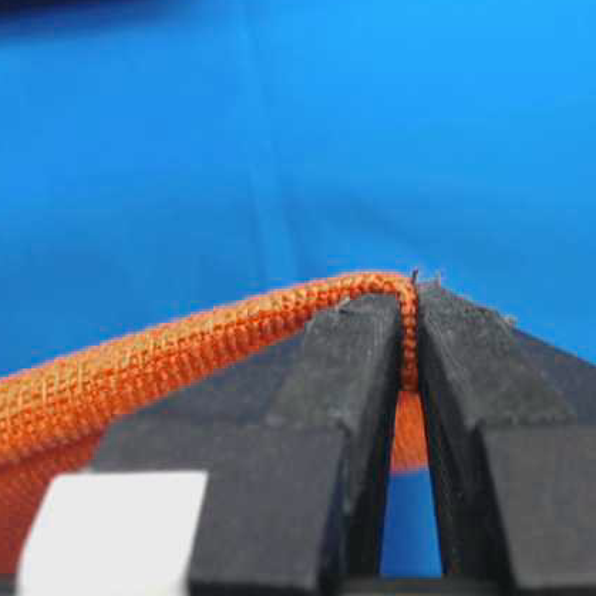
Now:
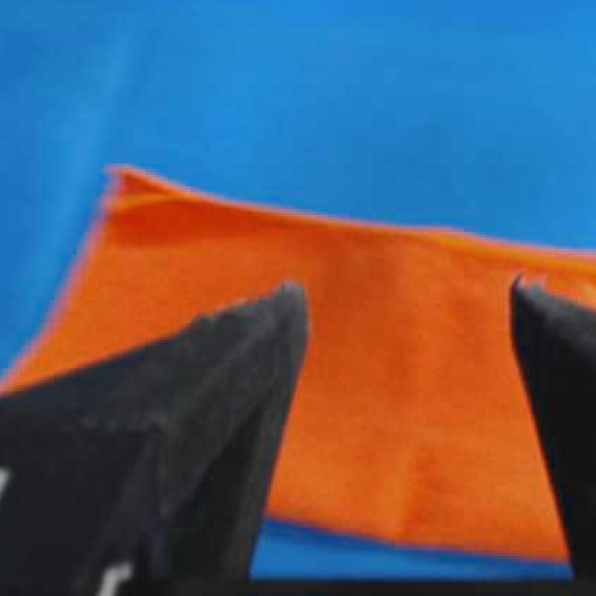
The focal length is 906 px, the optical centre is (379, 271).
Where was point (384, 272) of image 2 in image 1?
out of view
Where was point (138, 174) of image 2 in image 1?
out of view
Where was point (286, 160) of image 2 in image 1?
out of view
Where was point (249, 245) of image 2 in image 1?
out of view
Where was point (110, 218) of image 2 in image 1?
out of view
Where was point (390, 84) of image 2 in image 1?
out of view
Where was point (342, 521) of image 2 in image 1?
out of view
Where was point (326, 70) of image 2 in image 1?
out of view
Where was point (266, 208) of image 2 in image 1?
out of view
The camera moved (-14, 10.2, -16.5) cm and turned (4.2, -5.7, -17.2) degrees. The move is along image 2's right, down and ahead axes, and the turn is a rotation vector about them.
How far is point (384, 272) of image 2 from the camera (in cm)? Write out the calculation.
Match in image 1: out of view, so can't triangulate
Depth by eye ~ 40.6 cm
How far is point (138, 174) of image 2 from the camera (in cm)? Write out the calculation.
Match in image 1: out of view, so can't triangulate
Depth by eye ~ 43.4 cm
